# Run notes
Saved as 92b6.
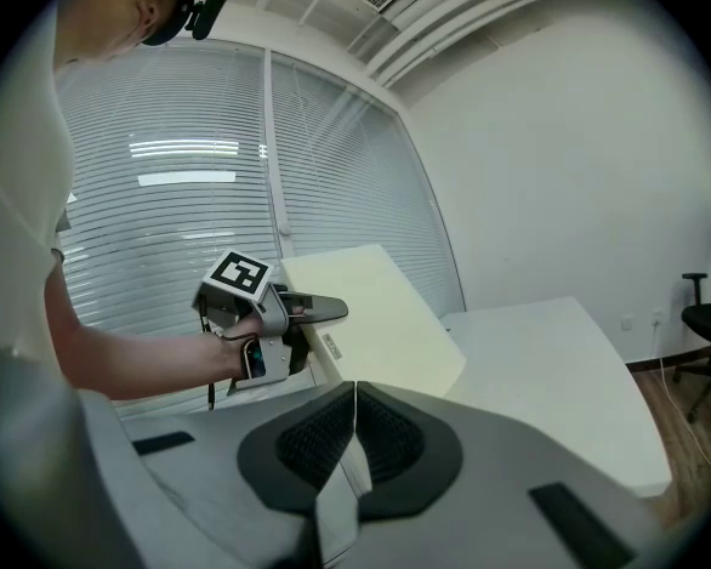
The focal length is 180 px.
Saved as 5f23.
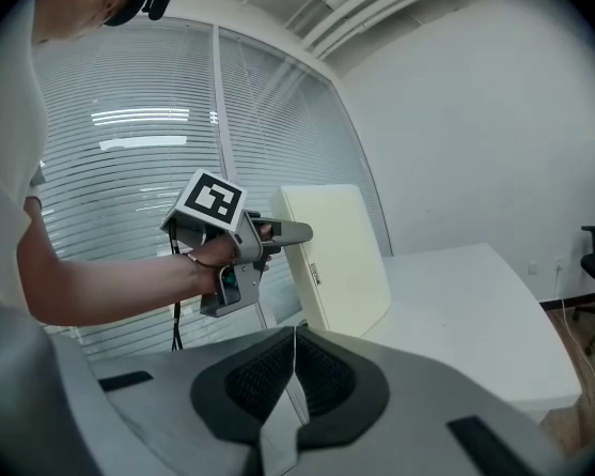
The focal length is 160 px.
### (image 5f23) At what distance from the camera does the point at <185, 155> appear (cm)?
38.2 cm

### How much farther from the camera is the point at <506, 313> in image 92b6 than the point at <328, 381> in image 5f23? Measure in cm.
54.6 cm

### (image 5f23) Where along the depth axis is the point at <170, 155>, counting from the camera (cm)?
35.4 cm

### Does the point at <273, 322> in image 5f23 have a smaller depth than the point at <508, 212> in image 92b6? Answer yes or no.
Yes

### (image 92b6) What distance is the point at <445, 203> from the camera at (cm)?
117.5 cm

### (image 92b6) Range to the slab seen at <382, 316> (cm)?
28.9 cm

